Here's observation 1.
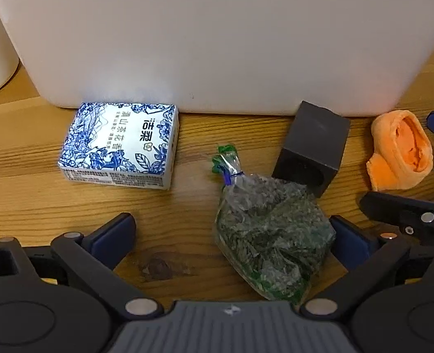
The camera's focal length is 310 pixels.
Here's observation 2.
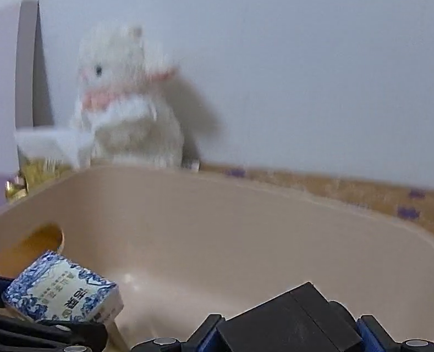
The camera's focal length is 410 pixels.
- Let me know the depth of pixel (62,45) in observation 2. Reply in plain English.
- The distance from the camera to pixel (62,45) in observation 2 comes out to 0.614 metres.
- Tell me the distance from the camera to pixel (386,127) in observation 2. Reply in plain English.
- The estimated depth of pixel (386,127) in observation 2 from the camera is 0.488 metres.
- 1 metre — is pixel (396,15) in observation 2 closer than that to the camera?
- Yes.
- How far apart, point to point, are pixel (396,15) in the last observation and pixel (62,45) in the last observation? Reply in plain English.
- The straight-line distance between pixel (396,15) in the last observation and pixel (62,45) in the last observation is 0.495 metres.
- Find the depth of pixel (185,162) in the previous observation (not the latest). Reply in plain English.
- The depth at pixel (185,162) in the previous observation (not the latest) is 0.177 metres.
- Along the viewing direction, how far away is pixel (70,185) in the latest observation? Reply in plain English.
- The camera is separated from pixel (70,185) in the latest observation by 0.323 metres.
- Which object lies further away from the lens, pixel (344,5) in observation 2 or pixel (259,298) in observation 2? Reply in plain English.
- Seen from the camera, of pixel (344,5) in observation 2 and pixel (259,298) in observation 2 the further one is pixel (344,5) in observation 2.
